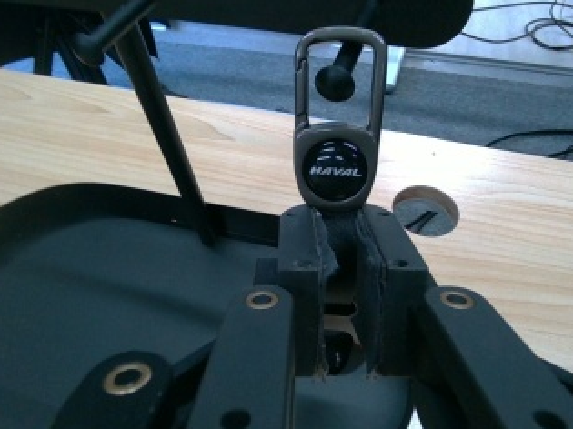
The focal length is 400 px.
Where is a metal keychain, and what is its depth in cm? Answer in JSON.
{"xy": [335, 146], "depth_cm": 9.9}
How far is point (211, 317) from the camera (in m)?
0.247
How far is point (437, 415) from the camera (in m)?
0.068
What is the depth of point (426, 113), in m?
1.417
